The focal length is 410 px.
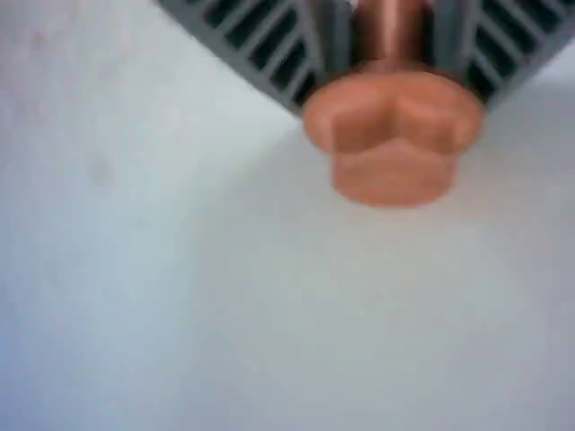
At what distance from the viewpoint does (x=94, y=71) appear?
102mm

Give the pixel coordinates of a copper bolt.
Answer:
(391,135)

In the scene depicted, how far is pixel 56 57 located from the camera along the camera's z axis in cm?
10.0

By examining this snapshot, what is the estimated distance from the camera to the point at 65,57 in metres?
0.100
